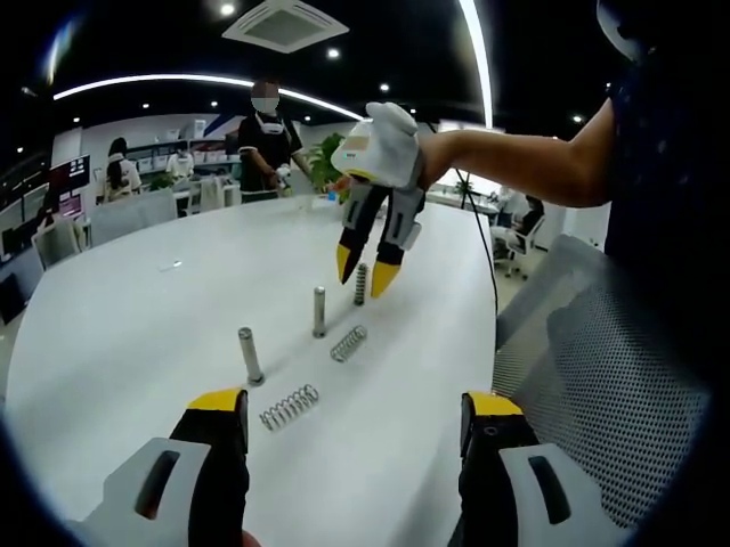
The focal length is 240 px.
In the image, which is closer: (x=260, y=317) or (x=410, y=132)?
(x=410, y=132)

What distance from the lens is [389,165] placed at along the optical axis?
0.191m

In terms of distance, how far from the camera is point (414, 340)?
0.274 metres

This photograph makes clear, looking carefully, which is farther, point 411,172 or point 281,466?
point 411,172

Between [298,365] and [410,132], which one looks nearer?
[410,132]

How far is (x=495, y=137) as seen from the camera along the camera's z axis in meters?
0.225

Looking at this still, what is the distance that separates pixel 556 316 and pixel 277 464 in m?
0.307

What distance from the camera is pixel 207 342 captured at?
0.745 feet

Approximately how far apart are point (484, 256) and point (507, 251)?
10.467 ft

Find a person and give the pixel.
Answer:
[268, 136]

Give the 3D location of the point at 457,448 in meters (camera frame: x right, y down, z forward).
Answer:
(0.076, 0.132, 0.147)

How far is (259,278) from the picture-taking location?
0.381 meters

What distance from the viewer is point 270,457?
13.0cm

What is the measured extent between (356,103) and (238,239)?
16.876 ft

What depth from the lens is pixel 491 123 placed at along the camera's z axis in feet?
11.942

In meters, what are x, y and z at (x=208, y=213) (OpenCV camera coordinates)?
(-0.704, -0.315, 0.915)

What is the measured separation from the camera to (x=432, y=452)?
5.70 inches

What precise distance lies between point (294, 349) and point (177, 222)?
92.0 cm

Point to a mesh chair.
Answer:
(593, 343)
